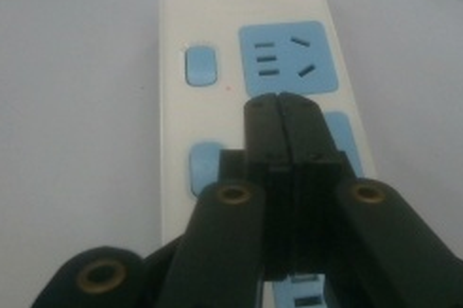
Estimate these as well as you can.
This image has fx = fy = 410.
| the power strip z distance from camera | 0.164 m |
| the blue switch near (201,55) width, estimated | 0.011 m |
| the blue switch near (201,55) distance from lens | 0.159 m |
